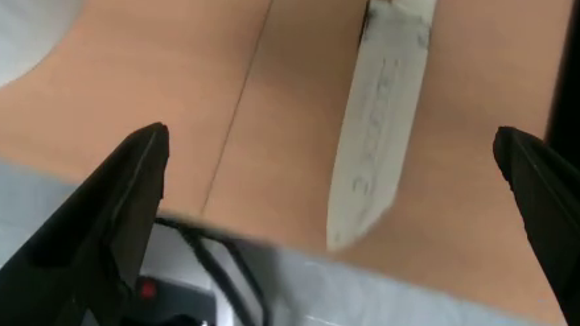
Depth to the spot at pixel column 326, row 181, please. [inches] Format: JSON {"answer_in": 11.6}
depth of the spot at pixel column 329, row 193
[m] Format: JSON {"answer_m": 0.294}
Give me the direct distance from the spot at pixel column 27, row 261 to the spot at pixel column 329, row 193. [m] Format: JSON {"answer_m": 0.226}
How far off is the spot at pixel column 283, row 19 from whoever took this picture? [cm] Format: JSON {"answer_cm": 30.4}
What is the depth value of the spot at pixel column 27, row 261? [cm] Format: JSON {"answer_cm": 8.1}
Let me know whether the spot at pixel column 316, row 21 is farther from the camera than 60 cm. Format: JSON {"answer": false}
